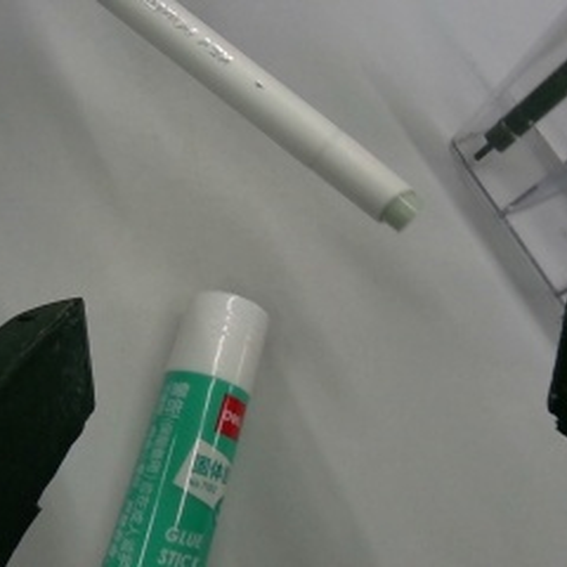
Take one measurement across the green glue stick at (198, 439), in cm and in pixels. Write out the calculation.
Physical span ~ 2.2 cm
Opposite edges: (153, 425), (234, 451)
Apparent span = sqrt((234 - 153)**2 + (451 - 425)**2) = 85 px
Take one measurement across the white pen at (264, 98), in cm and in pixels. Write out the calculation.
Physical span ~ 1.2 cm
Opposite edges: (248, 120), (277, 83)
Apparent span = sqrt((277 - 248)**2 + (120 - 83)**2) = 47 px
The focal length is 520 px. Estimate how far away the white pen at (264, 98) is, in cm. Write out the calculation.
Distance = focal length * physical span / apparent span = 520 * 1.2 / 47 = 13.3 cm
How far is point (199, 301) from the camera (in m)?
0.149
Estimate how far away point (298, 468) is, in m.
0.158
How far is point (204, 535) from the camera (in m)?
0.123
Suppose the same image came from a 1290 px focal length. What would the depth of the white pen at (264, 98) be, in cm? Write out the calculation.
Distance = focal length * physical span / apparent span = 1290 * 1.2 / 47 = 32.9 cm
